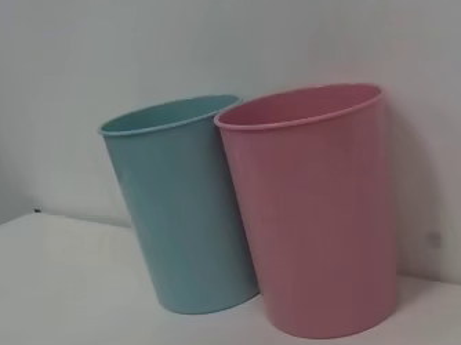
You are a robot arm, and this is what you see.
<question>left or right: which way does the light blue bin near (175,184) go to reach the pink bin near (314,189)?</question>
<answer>right</answer>
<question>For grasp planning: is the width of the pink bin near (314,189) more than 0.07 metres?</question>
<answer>Yes</answer>
